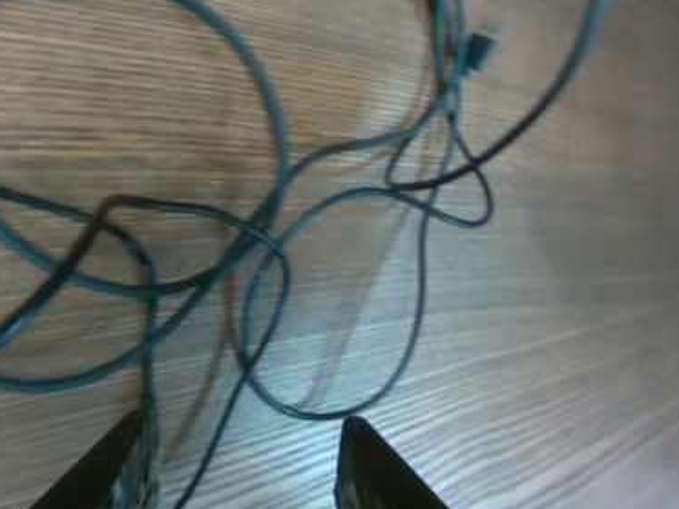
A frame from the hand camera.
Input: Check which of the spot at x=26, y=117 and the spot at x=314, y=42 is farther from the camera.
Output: The spot at x=314, y=42 is more distant.
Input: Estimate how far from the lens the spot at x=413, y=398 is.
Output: Estimated at 34.9 cm.
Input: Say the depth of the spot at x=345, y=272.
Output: Depth: 29.6 cm.
